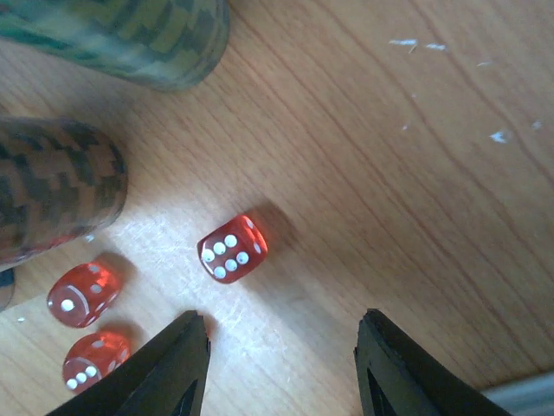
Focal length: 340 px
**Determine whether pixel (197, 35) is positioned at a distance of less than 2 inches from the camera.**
No

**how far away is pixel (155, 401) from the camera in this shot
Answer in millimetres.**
62 millimetres

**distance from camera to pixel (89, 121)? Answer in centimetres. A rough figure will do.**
11 centimetres

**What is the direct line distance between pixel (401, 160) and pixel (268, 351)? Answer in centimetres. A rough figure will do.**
8 centimetres

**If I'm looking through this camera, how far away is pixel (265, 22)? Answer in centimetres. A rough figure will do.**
10 centimetres

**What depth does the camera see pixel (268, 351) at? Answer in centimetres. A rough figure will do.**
12 centimetres

